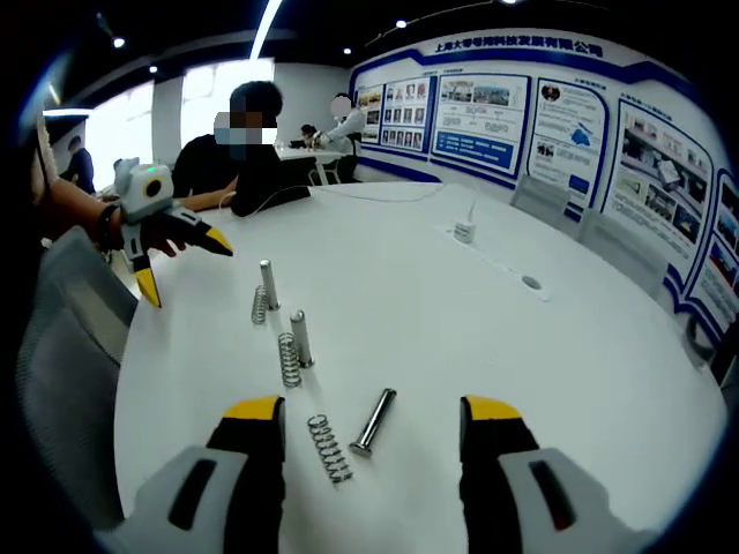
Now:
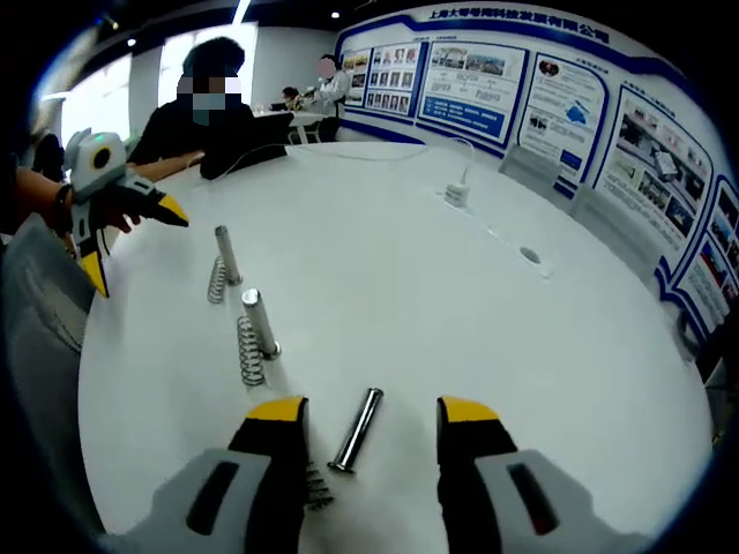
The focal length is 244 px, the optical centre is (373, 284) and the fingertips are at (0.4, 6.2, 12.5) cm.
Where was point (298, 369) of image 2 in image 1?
[327, 376]
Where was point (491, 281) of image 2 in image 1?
[493, 307]
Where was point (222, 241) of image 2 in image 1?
[265, 273]
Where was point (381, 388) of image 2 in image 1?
[395, 389]
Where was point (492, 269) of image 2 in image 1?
[495, 297]
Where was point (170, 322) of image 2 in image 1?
[215, 337]
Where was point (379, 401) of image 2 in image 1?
[393, 398]
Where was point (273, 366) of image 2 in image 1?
[307, 372]
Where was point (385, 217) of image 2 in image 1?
[400, 256]
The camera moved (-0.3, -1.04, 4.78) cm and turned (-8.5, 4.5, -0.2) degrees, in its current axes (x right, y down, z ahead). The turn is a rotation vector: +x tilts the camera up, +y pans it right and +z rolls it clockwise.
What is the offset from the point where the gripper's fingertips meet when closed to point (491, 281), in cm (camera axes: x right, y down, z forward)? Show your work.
Match in image 1: (493, 307)
Lens distortion: small
Without the rotation = (493, 307) rotated by (8.5, -4.5, 0.2) degrees = (470, 271)
Shift in x = 470 - 491 = -21 px
Pixels from centre = 470 - 373 = 97 px
Depth = (focal length · move right - pixels from centre · move ahead) / shift = (244 · (-0.3) - 97 · 4.78) / (-21) = (-73.2 - 463.66) / (-21) = -536.86 / (-21) = 25.6 cm
Right of the camera ≈ 13.5 cm
Down from the camera ≈ -0.4 cm
Offset = (right, down, depth) - fingertips = (13.5, -0.4, 25.6) - (0.4, 6.2, 12.5) = (13.1, -6.6, 13.1) cm
Between the fingers? no
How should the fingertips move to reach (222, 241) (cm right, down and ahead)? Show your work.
Match in image 1: (265, 273)
Lens distortion: too large to triangulate
Depth by eye ≈ 16.9 cm
Right of the camera ≈ -12.3 cm
Down from the camera ≈ -3.5 cm
Offset = (right, down, depth) - fingertips = (-12.3, -3.5, 16.9) - (0.4, 6.2, 12.5) = (-12.7, -9.7, 4.4) cm
Between the fingers? no
